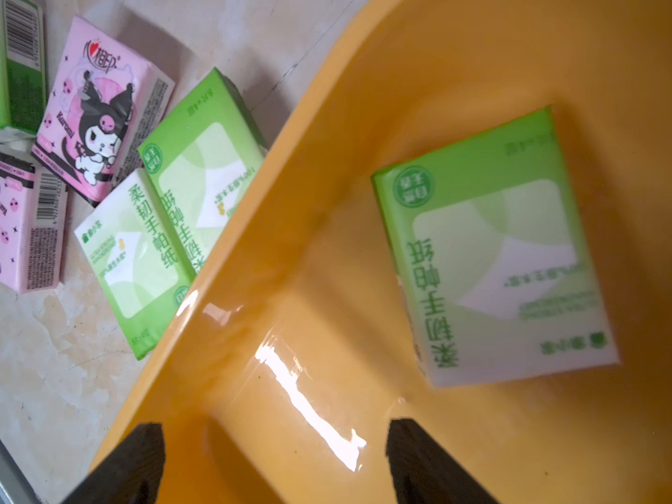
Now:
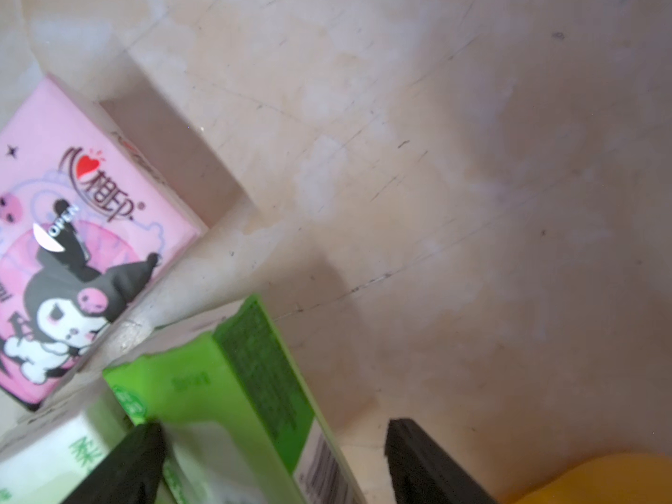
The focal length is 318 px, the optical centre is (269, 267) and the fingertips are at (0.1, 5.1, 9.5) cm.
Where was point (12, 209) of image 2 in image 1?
[68, 86]
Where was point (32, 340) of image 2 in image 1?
[85, 156]
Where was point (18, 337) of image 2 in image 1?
[80, 156]
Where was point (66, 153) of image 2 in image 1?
[85, 46]
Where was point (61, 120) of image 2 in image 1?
[82, 32]
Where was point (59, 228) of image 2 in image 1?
[87, 86]
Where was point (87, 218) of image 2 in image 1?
[97, 76]
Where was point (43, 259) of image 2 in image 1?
[83, 106]
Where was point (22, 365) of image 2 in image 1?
[84, 173]
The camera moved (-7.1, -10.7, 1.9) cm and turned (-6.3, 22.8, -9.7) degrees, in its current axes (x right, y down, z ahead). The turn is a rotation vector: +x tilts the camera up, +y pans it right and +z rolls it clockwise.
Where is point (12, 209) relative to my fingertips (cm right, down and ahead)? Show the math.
Match in image 1: (68, 86)
Lens distortion: small
With the camera's turn undone = (68, 86) rotated by (6.3, -22.8, 9.7) degrees = (-160, -133)
Disparity in y = -133 − 209 = -342 px
Pixels from centre = -133 − 267 = -400 px
Depth = (focal length × move down − pixels from centre × move ahead) ÷ disparity = (318 × (-10.7) − (-400) × 1.9) ÷ (-342) = (-3402.6 − (-760)) ÷ (-342) = -2642.6 ÷ (-342) = 7.7 cm
Right of the camera = (x − centre x) × depth ÷ focal length = (12 − 269) × 7.7 ÷ 318 = -6.2 cm
Down from the camera = (y − centre y) × depth ÷ focal length = (209 − 267) × 7.7 ÷ 318 = -1.4 cm
From the fingertips = (right, down, depth) − fingertips = (-6.2, -1.4, 7.7) − (0.1, 5.1, 9.5) = (-6.3, -6.5, -1.8) cm
Would closing now pinch that exact spot? no
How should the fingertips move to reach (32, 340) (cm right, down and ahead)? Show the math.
Match in image 1: (85, 156)
Lens distortion: small
With the camera's turn undone = (85, 156) rotated by (6.3, -22.8, 9.7) degrees = (-132, -4)
Disparity in y = -4 − 340 = -344 px
Pixels from centre = -4 − 267 = -271 px
Depth = (focal length × move down − pixels from centre × move ahead) ÷ disparity = (318 × (-10.7) − (-271) × 1.9) ÷ (-344) = (-3402.6 − (-514.9)) ÷ (-344) = -2887.7 ÷ (-344) = 8.4 cm
Right of the camera = (x − centre x) × depth ÷ focal length = (32 − 269) × 8.4 ÷ 318 = -6.3 cm
Down from the camera = (y − centre y) × depth ÷ focal length = (340 − 267) × 8.4 ÷ 318 = 1.9 cm
From the fingertips = (right, down, depth) − fingertips = (-6.3, 1.9, 8.4) − (0.1, 5.1, 9.5) = (-6.4, -3.2, -1.1) cm
Would closing now pinch that exact spot? no
